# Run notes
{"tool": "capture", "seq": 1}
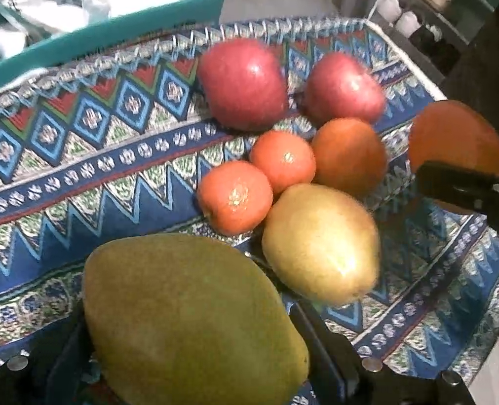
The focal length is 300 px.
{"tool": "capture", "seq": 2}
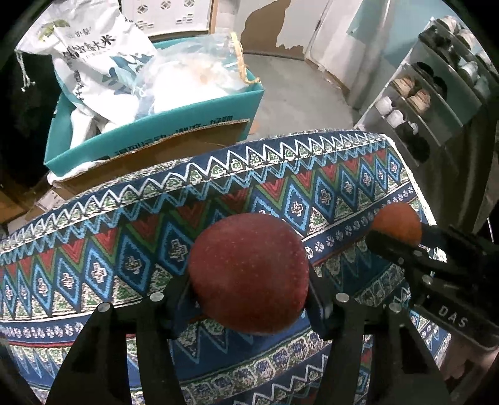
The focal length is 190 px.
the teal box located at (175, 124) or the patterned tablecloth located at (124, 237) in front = patterned tablecloth
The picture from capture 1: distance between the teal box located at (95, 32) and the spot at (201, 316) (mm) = 357
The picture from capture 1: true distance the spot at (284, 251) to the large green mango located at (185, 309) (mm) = 98
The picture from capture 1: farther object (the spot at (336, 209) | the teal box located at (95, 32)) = teal box located at (95, 32)
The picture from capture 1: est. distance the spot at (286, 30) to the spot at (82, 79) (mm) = 222
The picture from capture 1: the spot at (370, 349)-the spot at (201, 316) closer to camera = spot at (201, 316)
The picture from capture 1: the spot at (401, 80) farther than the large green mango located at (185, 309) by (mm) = 254
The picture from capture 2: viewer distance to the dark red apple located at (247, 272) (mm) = 77
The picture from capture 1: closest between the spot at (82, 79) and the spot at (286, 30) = spot at (82, 79)
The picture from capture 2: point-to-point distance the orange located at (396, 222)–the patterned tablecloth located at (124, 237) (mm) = 199
